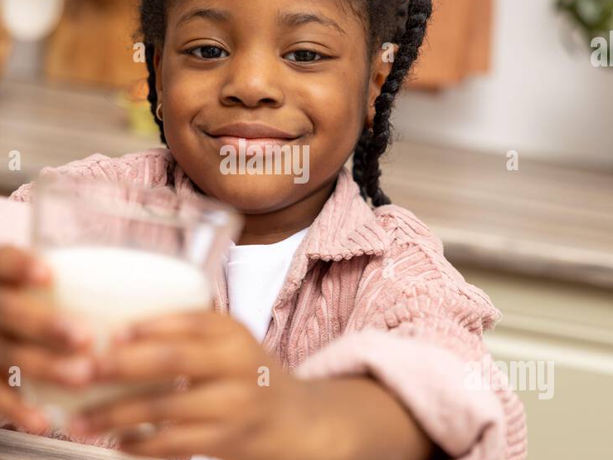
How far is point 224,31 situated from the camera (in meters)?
0.89

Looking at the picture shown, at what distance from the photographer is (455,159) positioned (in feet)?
6.16

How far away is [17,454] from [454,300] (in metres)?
0.30

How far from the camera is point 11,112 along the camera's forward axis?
68.8 inches

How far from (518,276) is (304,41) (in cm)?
65

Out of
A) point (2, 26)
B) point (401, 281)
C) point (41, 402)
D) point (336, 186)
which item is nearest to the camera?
point (41, 402)

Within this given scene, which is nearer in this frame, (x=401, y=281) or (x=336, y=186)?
(x=401, y=281)

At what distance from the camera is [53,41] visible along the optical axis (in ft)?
6.53

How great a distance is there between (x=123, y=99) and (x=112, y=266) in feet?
4.37

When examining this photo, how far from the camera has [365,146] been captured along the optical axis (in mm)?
1043

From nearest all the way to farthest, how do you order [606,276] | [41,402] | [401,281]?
[41,402] → [401,281] → [606,276]

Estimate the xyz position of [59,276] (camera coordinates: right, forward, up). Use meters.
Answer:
(-0.11, 0.50, -0.02)

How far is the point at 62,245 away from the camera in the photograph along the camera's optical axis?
50 centimetres

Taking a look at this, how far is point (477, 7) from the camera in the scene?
6.15 feet

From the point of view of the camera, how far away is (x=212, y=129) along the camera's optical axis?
888 mm

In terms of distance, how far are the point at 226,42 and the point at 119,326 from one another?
1.47 feet

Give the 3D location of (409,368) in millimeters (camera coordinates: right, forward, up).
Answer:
(51, 587, -69)

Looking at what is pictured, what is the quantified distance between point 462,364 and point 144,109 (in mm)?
1157

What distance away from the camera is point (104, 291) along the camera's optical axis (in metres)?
0.49

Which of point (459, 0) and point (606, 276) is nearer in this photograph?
point (606, 276)

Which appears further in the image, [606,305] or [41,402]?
[606,305]

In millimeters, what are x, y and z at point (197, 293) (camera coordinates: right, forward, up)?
(-48, 512, -28)

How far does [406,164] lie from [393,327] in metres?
1.05
